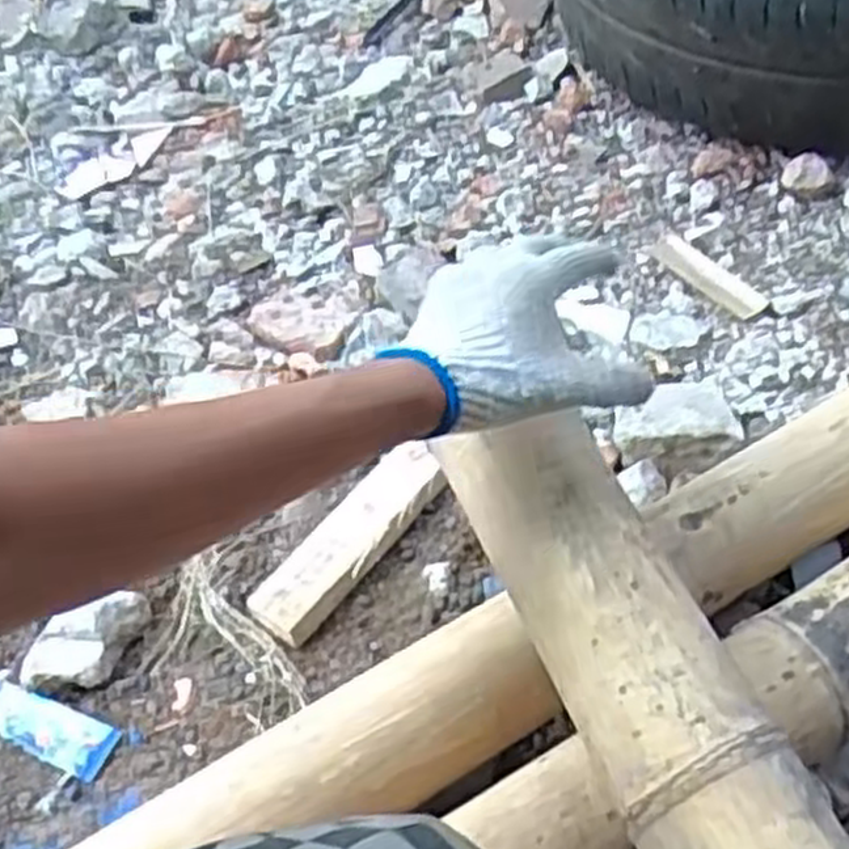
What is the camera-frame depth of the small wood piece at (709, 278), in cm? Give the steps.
Edge pixels: (656, 241), (760, 313)
Physical size across the view ≈ 12.6 cm
Size in the image = √((760 − 656)² + (313 − 241)²) = 126 px
Focal length ≈ 1030 px
Distance = focal length × physical size ÷ size in the image = 1030 × 12.6 ÷ 126 = 103.0 cm
